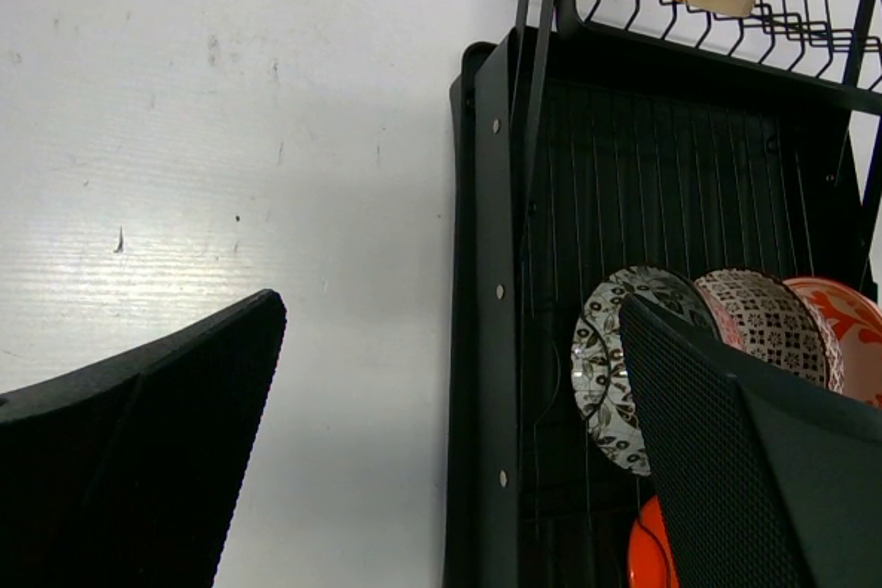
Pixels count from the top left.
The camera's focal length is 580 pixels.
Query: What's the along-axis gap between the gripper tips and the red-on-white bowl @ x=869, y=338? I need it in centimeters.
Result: ~11.4 cm
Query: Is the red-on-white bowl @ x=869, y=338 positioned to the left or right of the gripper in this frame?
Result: right
